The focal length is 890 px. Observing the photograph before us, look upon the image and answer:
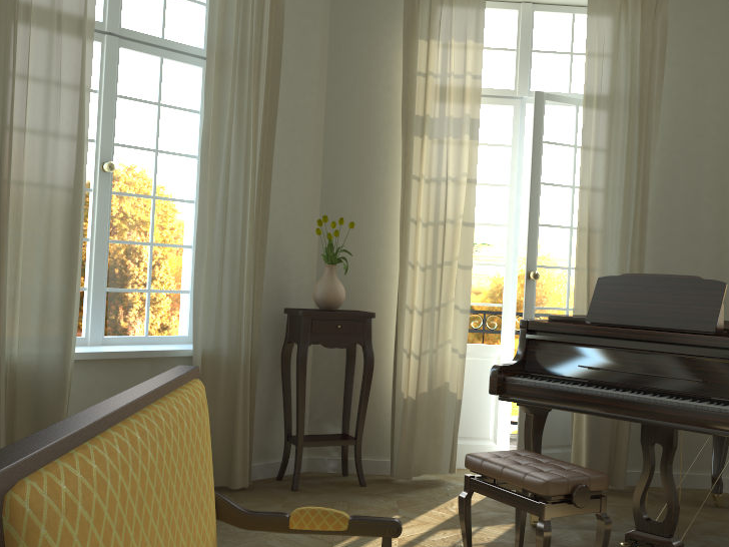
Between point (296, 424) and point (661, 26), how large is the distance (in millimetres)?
3581

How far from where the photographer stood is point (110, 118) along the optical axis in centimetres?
532

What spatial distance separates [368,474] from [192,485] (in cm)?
419

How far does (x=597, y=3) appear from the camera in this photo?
5913 millimetres

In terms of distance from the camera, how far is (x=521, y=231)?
13.4 m

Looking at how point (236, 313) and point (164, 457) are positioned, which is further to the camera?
point (236, 313)

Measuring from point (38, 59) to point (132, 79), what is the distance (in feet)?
3.03

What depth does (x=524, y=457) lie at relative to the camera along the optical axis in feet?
13.2

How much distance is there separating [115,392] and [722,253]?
161 inches

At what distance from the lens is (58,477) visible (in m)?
1.25

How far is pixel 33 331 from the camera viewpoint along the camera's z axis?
458 cm

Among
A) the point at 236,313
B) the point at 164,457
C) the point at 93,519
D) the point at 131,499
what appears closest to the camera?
the point at 93,519

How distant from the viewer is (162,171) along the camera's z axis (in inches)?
221

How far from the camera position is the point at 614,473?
19.3ft

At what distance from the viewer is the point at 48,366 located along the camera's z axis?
4557 millimetres

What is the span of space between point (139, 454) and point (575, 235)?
16.6 ft

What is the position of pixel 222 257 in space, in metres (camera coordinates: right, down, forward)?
(-0.85, -0.09, 5.36)

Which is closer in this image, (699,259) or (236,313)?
(236,313)

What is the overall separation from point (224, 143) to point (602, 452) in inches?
125

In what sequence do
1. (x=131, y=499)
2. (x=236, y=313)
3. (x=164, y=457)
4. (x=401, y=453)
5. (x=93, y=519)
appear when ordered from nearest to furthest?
(x=93, y=519) → (x=131, y=499) → (x=164, y=457) → (x=236, y=313) → (x=401, y=453)

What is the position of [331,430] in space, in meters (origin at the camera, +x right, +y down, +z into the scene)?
(-0.22, 1.07, 6.10)

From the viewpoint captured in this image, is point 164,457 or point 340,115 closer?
point 164,457

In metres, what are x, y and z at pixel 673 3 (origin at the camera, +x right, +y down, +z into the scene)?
(2.15, -1.88, 6.08)
